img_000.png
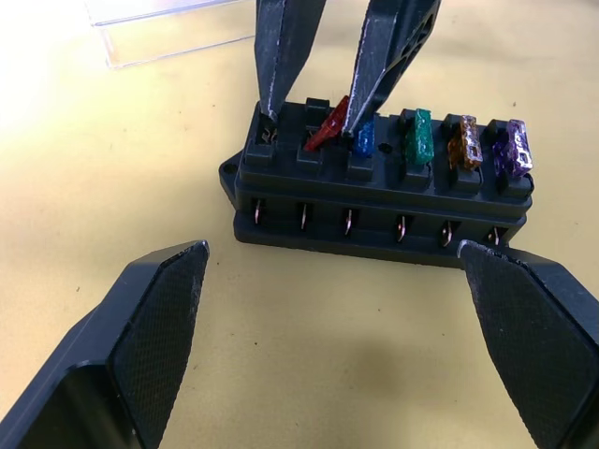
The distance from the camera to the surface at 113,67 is 18.7 cm.
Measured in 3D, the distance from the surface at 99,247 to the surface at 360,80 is 10.6 cm.
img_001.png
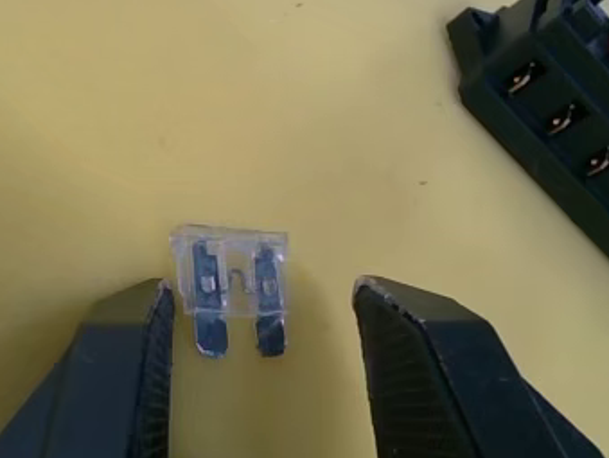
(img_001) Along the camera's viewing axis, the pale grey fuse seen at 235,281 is 10.5 cm out.
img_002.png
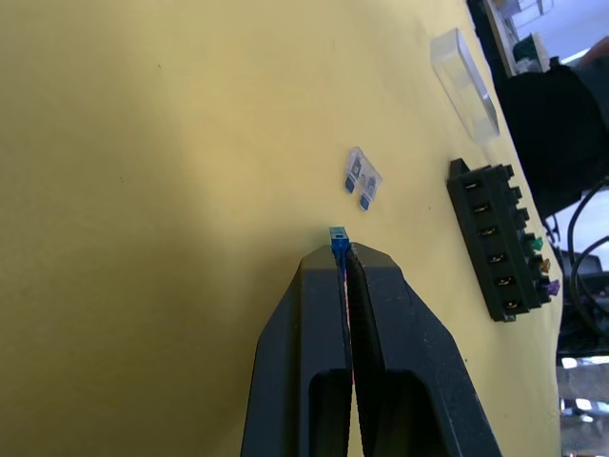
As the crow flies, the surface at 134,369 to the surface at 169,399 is 0.9 cm.
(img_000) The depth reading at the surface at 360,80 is 10.3 cm.
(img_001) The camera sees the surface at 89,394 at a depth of 6.4 cm.
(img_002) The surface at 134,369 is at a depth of 6.8 cm.
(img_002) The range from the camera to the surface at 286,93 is 12.0 cm.
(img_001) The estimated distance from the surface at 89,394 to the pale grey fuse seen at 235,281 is 4.3 cm.
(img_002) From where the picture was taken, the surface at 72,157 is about 6.9 cm away.
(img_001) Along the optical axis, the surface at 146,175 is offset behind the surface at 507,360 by 3.2 cm.
